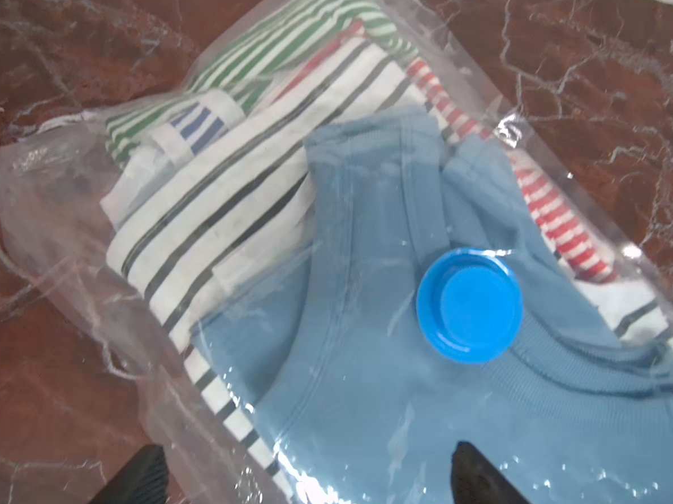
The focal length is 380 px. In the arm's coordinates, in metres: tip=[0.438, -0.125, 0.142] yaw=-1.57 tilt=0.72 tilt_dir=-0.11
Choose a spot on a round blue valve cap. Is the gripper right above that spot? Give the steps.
Round blue valve cap: pixel (468, 290)
Where the gripper would land: (287, 409)
Gap right in the picture ≈ 0.085 m
Gap up in the picture ≈ 0.051 m
Picture right, in the arm's axes = (cos(yaw), sin(yaw)) = (cos(-1.57), sin(-1.57)) = (0.001, -1.000)
Picture up, in the arm's axes = (-sin(yaw), cos(yaw)) = (1.000, 0.001)
Move = gap right * picture right + gap up * picture up = 0.085 * (0.001, -1.000) + 0.051 * (1.000, 0.001) = (0.051, -0.085) m
New position = tip + move = (0.438, -0.125) + (0.051, -0.085) = (0.489, -0.210) m
Distance to move = sqrt(0.051^2 + (-0.085)^2) = 0.099 m
Lined up (within 0.02 m)? 0.099 >= 0.02, so no
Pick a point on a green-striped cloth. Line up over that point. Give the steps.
Green-striped cloth: pixel (332, 3)
Where the gripper would land: (287, 409)
Gap right in the picture ≈ 0.028 m
Gap up in the picture ≈ 0.232 m
Picture right, in the arm's axes = (cos(yaw), sin(yaw)) = (cos(-1.57), sin(-1.57)) = (0.001, -1.000)
Picture up, in the arm's axes = (-sin(yaw), cos(yaw)) = (1.000, 0.001)
Move = gap right * picture right + gap up * picture up = 0.028 * (0.001, -1.000) + 0.232 * (1.000, 0.001) = (0.232, -0.028) m
New position = tip + move = (0.438, -0.125) + (0.232, -0.028) = (0.670, -0.153) m
Distance to move = sqrt(0.232^2 + (-0.028)^2) = 0.234 m
Lined up to begin with (within 0.02 m)? 0.234 >= 0.02, so no
